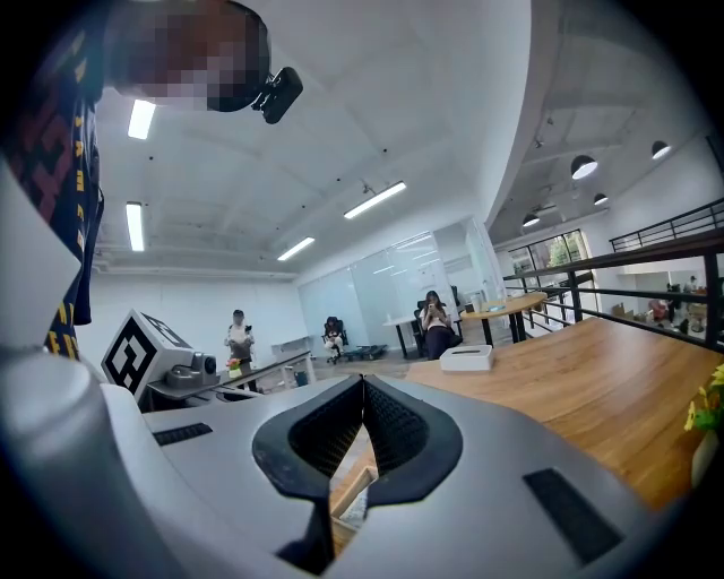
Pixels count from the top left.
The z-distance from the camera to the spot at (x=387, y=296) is 379.2cm.
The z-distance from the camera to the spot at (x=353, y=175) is 297.6cm.
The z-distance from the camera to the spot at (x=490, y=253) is 275.6cm.
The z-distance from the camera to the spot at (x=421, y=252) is 342.1cm.
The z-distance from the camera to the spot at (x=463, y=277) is 335.2cm.
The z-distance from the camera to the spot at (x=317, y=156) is 237.5cm.
